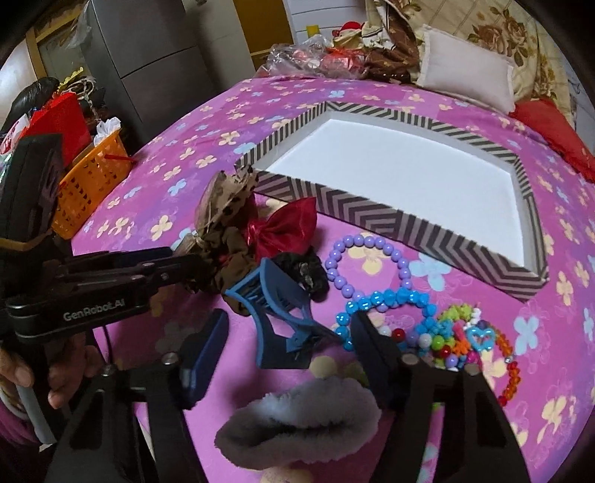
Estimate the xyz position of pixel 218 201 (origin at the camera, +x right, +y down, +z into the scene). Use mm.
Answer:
(-54, -41, 171)

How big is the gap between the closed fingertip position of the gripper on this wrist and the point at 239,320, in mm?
57

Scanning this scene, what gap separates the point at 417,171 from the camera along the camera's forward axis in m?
0.23

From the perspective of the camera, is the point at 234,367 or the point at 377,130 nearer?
the point at 234,367

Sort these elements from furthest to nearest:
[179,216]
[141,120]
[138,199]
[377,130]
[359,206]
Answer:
[141,120] > [138,199] > [377,130] > [179,216] > [359,206]

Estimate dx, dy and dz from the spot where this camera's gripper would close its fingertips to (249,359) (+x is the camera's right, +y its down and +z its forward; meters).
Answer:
(-0.028, 0.039, 0.020)

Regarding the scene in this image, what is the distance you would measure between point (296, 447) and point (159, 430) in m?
0.07

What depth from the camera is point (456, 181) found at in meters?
0.20

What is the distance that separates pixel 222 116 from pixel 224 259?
513mm

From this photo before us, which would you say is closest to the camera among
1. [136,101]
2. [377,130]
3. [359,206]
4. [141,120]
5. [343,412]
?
[343,412]

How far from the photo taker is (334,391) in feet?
0.30

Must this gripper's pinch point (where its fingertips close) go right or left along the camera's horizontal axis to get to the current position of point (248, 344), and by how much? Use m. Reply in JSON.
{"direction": "left", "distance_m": 0.029}

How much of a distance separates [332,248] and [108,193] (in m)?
0.54

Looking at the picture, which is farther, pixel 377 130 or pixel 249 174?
pixel 377 130

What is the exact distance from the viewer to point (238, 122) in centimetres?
45.0

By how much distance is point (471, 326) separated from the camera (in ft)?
0.38

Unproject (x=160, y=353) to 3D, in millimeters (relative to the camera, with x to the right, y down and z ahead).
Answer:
(-110, 86, 163)

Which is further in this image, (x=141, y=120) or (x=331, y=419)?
(x=141, y=120)

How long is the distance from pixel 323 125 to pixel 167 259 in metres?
0.33

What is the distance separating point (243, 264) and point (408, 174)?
8.20 inches

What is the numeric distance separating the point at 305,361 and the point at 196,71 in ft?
5.10

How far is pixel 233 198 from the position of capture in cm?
16.9

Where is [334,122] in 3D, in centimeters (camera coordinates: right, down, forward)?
(8.0, -22.2, 33.2)

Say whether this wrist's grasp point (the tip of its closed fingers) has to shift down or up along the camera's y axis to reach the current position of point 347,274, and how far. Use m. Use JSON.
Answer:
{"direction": "up", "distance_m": 0.021}

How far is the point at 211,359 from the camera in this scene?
86 mm

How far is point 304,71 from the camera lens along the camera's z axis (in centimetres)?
66.6

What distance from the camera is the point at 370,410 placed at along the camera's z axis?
7.8 centimetres
